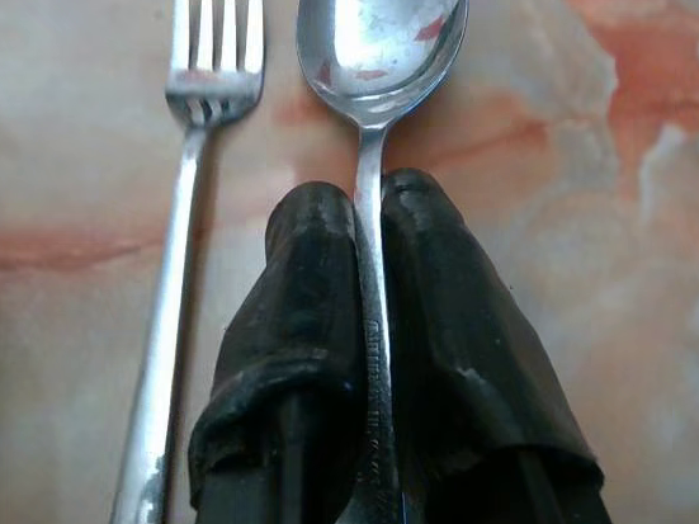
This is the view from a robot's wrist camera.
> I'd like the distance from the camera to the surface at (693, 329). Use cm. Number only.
10.5
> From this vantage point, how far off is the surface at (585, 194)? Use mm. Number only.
120
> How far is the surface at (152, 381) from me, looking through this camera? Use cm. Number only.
9.1
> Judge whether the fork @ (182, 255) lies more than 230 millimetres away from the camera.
no
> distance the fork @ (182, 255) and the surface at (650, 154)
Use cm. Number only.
11.4
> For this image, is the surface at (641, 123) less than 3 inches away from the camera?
no
